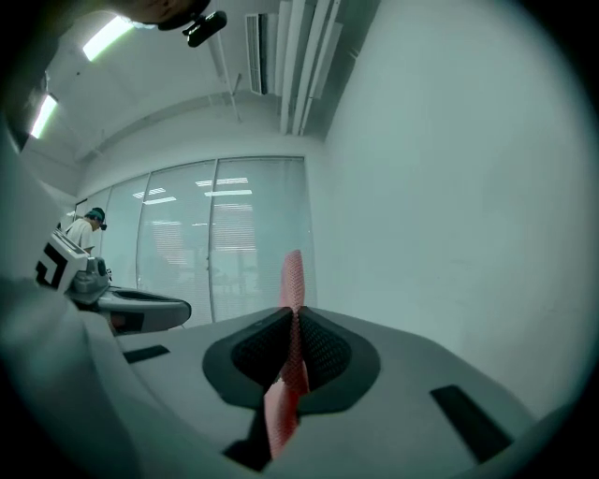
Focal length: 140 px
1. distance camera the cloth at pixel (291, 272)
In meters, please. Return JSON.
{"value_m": 0.13}
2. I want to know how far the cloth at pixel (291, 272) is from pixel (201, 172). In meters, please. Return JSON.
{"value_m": 1.91}
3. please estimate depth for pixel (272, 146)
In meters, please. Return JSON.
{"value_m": 1.55}
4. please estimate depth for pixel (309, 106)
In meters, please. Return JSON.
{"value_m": 1.20}
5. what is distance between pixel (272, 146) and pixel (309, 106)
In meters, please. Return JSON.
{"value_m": 0.63}
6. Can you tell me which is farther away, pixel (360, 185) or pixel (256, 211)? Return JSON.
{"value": "pixel (256, 211)"}
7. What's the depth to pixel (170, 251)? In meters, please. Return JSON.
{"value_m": 1.23}
